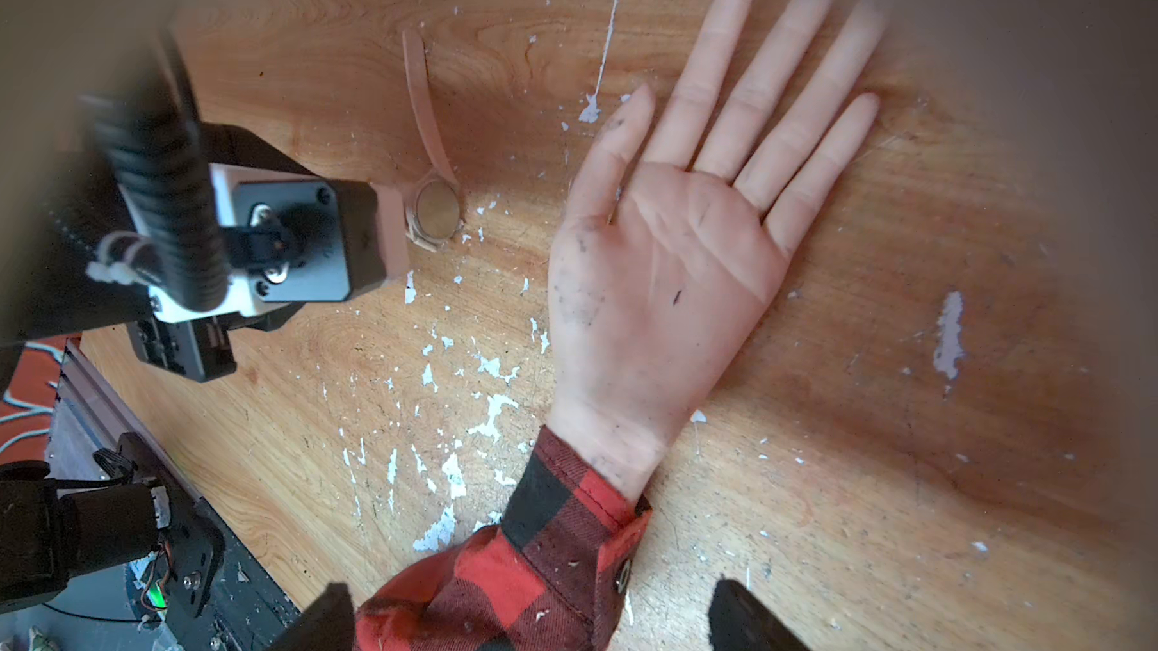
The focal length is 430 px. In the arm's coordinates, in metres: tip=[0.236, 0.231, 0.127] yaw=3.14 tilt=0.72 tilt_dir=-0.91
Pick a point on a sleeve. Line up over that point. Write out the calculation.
Sleeve: at (498, 618)
Where the gripper would land: (636, 519)
Error right in the image ≈ -0.050 m
Error up in the image ≈ -0.038 m
Image right, in the arm's axes = (cos(yaw), sin(yaw)) = (cos(3.14), sin(3.14)) = (-1.000, 0.002)
Image up, in the arm's axes = (-sin(yaw), cos(yaw)) = (-0.002, -1.000)
Move = error right * image right + error up * image up = -0.050 * (-1.000, 0.002) + (-0.038) * (-0.002, -1.000) = (0.050, 0.038) m
New position = tip + move = (0.236, 0.231) + (0.050, 0.038) = (0.286, 0.269) m
Length of the move = sqrt(0.050^2 + 0.038^2) = 0.063 m
Lined up before the move (within 0.02 m)? 0.063 >= 0.02, so no
